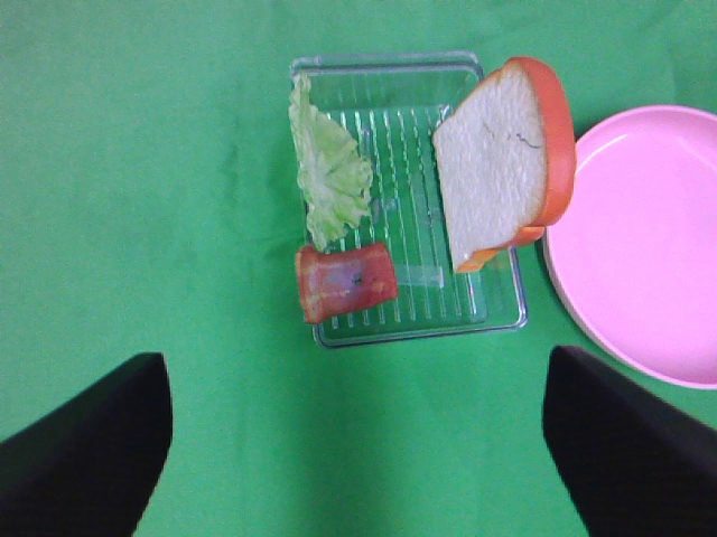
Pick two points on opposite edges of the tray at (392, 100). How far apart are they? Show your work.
Real size ≈ 19.5 cm
Edge pixels: (397, 55), (421, 335)
Apparent size = √((421 − 397)² + (335 − 55)²) = 281 px
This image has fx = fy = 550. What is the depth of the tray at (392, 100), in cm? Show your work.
Depth = focal length × real size / apparent size = 550 × 19.5 / 281 = 38.2 cm
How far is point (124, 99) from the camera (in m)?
0.395
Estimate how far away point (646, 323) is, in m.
0.400
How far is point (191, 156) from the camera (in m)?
0.390
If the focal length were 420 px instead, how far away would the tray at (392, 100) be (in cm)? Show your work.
Depth = focal length × real size / apparent size = 420 × 19.5 / 281 = 29.1 cm
